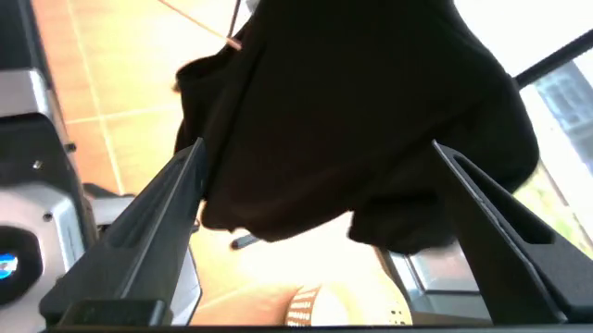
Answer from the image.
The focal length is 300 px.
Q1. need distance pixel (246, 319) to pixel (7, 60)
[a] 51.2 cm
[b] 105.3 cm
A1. [b]

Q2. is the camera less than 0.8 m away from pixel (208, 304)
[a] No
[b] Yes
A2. [a]

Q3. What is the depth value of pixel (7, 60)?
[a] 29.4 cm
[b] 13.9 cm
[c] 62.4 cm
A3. [a]

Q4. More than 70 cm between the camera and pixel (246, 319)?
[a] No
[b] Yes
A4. [b]

